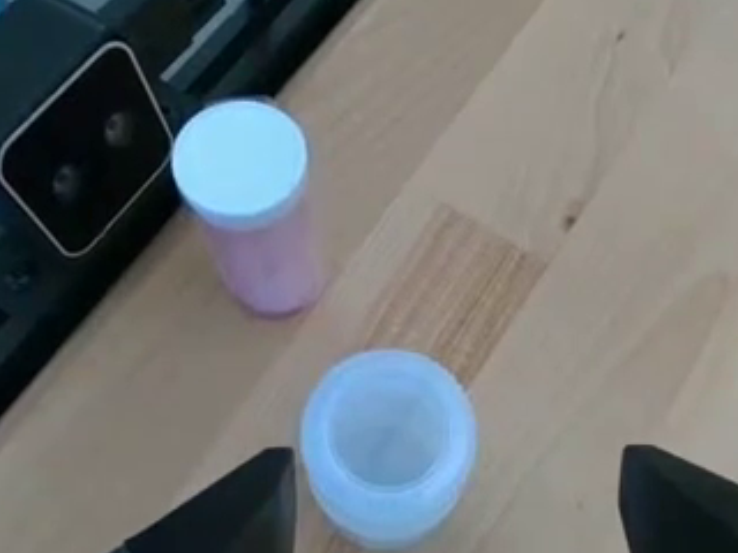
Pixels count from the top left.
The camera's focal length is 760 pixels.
Distance from the fingertips to the pink bottle: 8.1 centimetres.
The fingertips would draw level with the white cap at (388, 432) after a forward move of 2.4 centimetres.
Compared with the jaws, the white cap at (388, 432) is off to the left.
